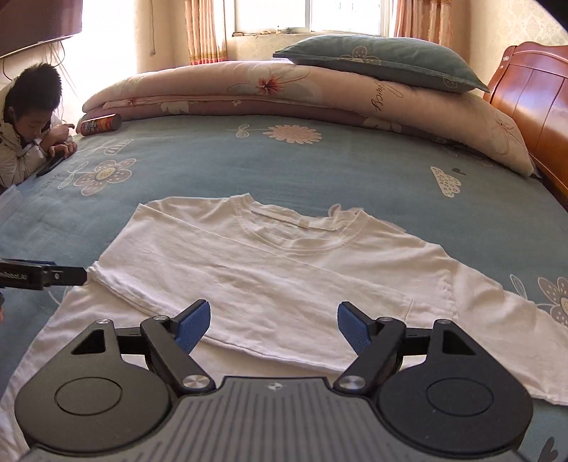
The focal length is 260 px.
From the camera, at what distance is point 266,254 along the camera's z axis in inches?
12.33

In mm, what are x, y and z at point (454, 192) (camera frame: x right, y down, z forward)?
(358, -103, 435)

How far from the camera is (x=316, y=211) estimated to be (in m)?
0.382

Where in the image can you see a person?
(25,117)

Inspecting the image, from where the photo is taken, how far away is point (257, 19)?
70.90 inches

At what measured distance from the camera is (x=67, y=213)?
0.392 m

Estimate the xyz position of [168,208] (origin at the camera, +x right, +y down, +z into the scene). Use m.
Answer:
(-0.165, -0.054, 0.381)

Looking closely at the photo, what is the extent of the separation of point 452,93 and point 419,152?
12.79 inches

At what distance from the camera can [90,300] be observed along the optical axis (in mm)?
249

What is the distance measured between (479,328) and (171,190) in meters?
0.492

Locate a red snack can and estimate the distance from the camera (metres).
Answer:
(101, 124), 0.789 metres

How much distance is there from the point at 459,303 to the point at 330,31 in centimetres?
245.1

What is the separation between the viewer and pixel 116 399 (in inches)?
1.67

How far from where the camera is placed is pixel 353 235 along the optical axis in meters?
0.331

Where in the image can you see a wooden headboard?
[533, 92]

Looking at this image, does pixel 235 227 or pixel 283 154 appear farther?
pixel 283 154

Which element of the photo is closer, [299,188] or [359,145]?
[299,188]

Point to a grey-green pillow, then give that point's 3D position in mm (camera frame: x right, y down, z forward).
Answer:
(383, 64), at (341, -563, 639)

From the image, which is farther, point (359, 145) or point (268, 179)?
point (359, 145)

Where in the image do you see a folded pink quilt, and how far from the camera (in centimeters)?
[284,92], 71.0 centimeters

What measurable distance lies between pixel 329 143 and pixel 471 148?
1.652ft

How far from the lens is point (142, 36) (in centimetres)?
160.0
